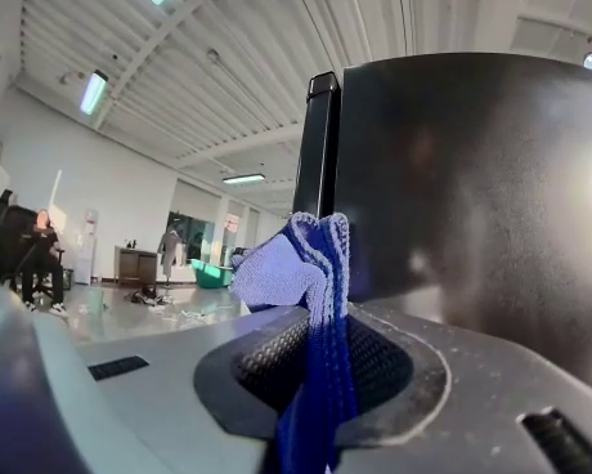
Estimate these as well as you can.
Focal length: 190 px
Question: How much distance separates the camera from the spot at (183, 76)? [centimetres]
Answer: approx. 175.7 cm

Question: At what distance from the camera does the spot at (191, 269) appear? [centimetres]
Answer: approx. 510.4 cm

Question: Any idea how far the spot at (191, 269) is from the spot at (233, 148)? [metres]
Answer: approx. 3.534 m

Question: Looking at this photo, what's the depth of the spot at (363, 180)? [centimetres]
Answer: approx. 10.6 cm

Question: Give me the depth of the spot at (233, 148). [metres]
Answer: approx. 3.198 m

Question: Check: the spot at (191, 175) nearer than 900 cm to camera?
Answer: yes

